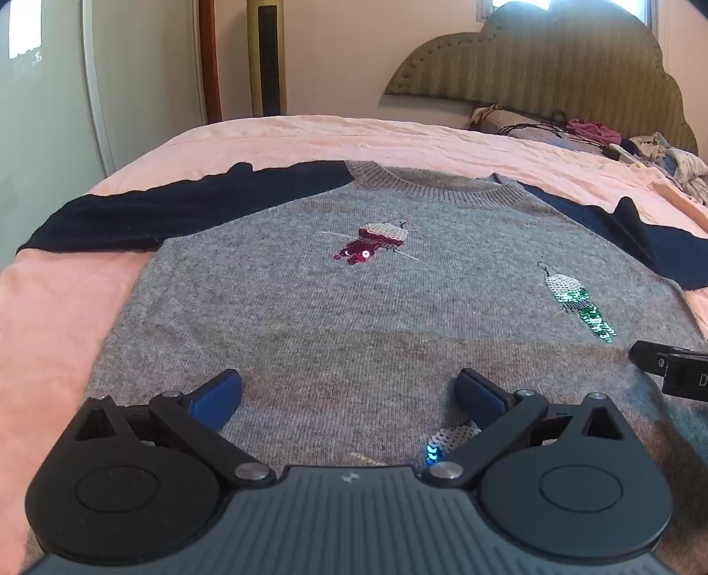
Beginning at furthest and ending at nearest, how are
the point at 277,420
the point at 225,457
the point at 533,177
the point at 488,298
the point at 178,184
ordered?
the point at 533,177 > the point at 178,184 > the point at 488,298 > the point at 277,420 > the point at 225,457

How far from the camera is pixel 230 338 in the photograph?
158 millimetres

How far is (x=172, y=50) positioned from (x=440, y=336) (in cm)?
132.8

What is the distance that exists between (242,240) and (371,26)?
128.6 centimetres

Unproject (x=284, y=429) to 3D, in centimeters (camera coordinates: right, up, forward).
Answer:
(-2.6, -5.3, 12.4)

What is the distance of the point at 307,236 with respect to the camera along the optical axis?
9.06 inches

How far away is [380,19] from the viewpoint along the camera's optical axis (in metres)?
0.968

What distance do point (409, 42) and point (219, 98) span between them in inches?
32.99

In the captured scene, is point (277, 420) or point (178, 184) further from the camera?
point (178, 184)

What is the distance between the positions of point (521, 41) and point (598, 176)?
103.6cm

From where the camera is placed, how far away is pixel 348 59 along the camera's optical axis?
108.2 centimetres

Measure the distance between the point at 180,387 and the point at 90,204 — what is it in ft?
0.990

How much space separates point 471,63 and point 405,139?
100.3cm

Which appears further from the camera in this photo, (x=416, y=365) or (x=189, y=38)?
(x=189, y=38)

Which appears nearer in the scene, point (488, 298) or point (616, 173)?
point (488, 298)

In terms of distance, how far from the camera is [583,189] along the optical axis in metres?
0.362

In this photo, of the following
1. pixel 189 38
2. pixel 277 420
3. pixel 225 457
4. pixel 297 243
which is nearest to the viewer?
pixel 225 457

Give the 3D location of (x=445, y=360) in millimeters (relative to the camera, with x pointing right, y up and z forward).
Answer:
(45, -31, 150)

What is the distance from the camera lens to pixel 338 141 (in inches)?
17.14

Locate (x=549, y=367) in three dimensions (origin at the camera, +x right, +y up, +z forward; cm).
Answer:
(10.2, -3.7, 14.5)

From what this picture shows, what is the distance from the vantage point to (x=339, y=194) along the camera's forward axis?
28.7 centimetres

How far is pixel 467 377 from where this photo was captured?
12.6cm

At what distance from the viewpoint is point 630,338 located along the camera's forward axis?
0.157m
